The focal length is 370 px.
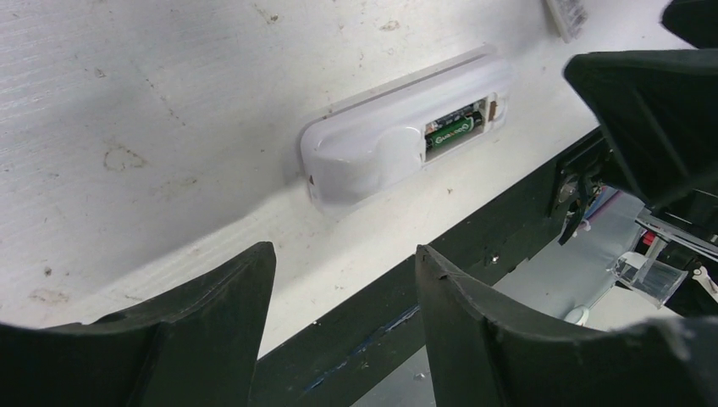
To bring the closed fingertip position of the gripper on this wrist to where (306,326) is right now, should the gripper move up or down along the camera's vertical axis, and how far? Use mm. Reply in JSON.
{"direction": "down", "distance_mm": 59}

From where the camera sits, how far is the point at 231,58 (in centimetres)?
13.2

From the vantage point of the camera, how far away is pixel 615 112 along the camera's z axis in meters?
0.168

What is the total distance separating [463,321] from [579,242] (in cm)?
51.8

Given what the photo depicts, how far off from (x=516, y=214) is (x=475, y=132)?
0.537ft

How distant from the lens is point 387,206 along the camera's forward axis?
224 millimetres

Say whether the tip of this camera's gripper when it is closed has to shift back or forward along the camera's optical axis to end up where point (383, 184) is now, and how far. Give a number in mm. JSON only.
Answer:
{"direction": "forward", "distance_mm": 29}

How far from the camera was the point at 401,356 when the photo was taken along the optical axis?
335 millimetres

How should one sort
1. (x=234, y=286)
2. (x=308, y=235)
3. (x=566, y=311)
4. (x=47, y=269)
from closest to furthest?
(x=234, y=286)
(x=47, y=269)
(x=308, y=235)
(x=566, y=311)

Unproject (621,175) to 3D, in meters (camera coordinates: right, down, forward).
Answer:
(0.270, -0.033, 0.370)

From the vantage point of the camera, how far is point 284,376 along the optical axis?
245 mm

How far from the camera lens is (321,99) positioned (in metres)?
0.161

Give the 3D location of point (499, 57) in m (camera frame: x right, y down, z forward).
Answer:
(0.079, -0.083, 0.202)

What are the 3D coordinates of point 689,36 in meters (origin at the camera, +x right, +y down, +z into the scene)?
(0.175, -0.091, 0.191)

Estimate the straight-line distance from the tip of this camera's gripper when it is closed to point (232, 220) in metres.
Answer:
0.054

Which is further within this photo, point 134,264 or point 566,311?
point 566,311

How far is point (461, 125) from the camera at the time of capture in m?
0.199

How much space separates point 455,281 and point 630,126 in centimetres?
13.1

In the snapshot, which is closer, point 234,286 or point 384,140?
point 234,286

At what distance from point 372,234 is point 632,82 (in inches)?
5.85

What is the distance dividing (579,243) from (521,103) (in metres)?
0.350

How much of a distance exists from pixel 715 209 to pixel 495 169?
0.199m

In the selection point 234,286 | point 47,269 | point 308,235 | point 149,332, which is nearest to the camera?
point 149,332

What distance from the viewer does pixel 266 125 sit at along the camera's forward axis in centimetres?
15.2

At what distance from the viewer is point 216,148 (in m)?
0.144

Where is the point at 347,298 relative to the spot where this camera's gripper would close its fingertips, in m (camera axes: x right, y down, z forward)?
(-0.001, 0.043, 0.095)

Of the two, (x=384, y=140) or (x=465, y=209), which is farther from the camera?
(x=465, y=209)
